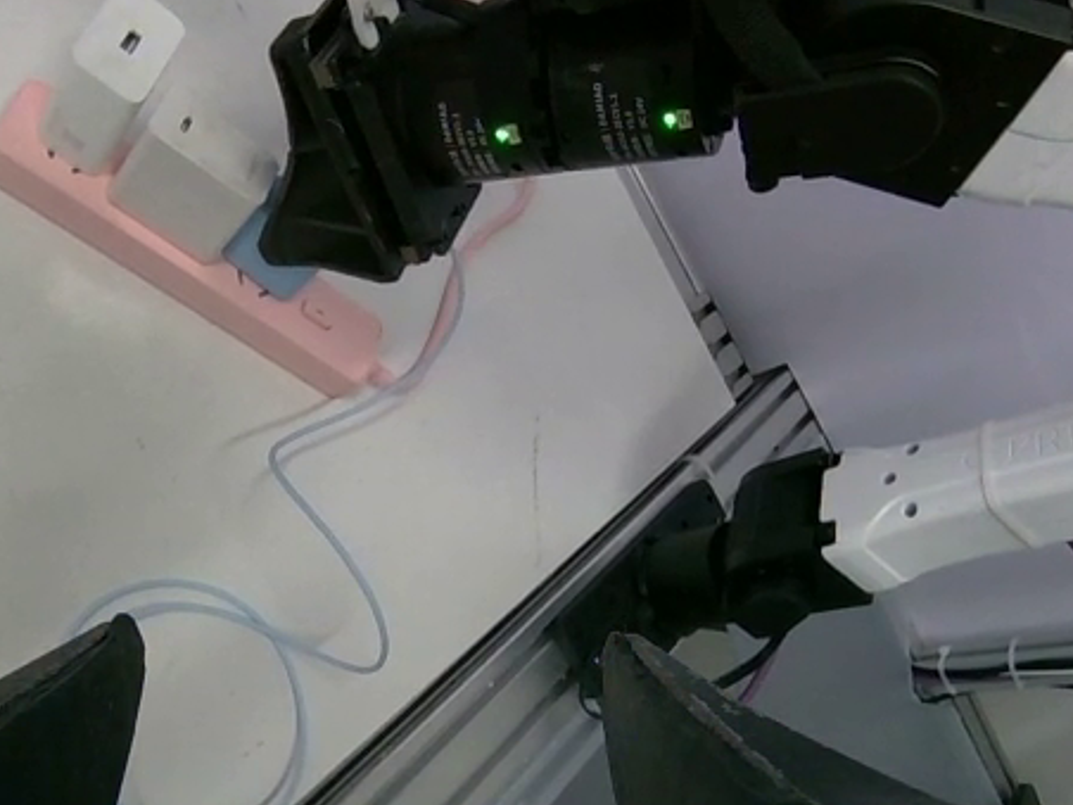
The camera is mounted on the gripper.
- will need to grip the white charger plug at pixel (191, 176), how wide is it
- About 0.05 m.
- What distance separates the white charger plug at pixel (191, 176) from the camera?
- About 0.39 m.
